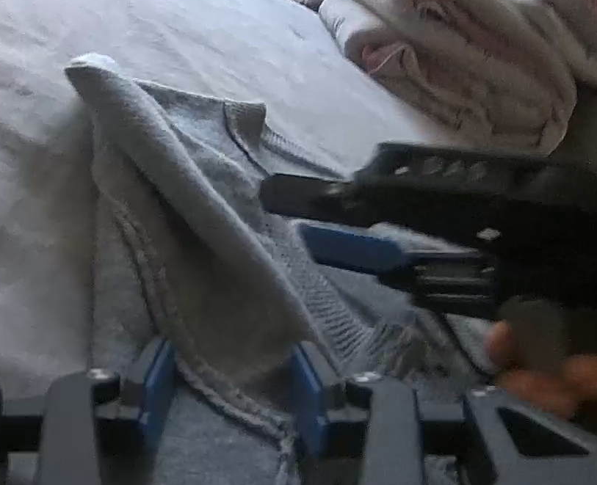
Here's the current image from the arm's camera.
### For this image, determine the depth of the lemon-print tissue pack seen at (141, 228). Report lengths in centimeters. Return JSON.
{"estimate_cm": null}

### Where in the image can you see the grey knit sweater? Return JSON.
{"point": [178, 206]}

